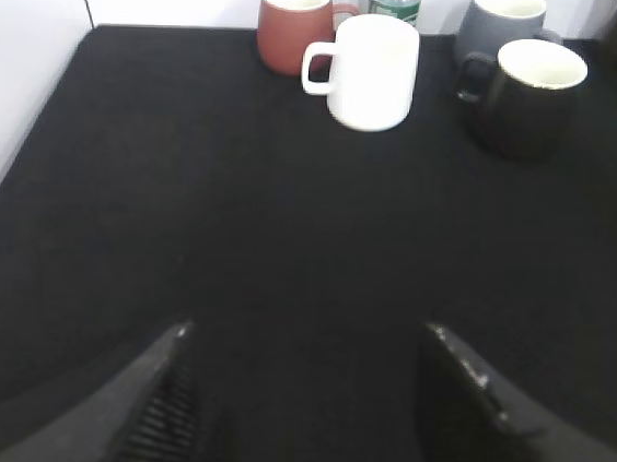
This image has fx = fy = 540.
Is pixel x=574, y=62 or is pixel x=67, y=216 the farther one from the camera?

pixel x=574, y=62

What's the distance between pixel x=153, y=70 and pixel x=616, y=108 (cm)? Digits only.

51.5

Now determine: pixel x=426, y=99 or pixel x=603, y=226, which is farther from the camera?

pixel x=426, y=99

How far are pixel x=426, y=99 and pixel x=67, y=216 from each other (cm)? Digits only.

38.3

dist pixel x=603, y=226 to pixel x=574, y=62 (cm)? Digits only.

16.3

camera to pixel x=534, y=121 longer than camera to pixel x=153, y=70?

No.

